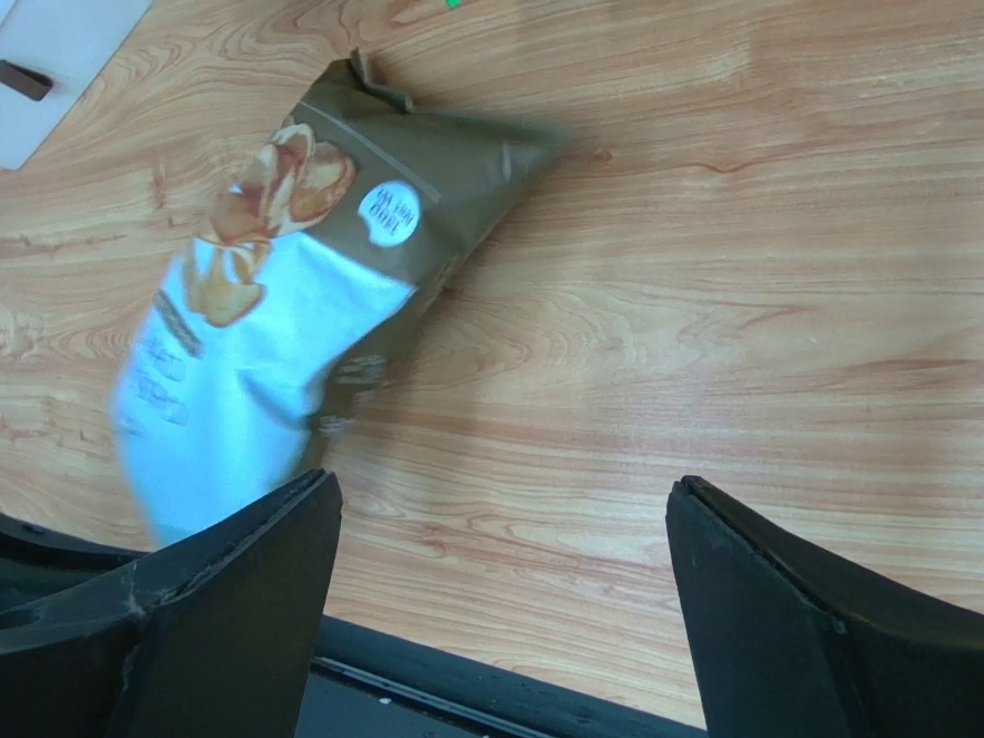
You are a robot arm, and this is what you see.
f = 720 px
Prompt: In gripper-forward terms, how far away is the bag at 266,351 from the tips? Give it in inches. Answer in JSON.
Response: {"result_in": 5.7}

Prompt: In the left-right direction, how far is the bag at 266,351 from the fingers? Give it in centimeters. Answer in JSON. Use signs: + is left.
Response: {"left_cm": 10.8}

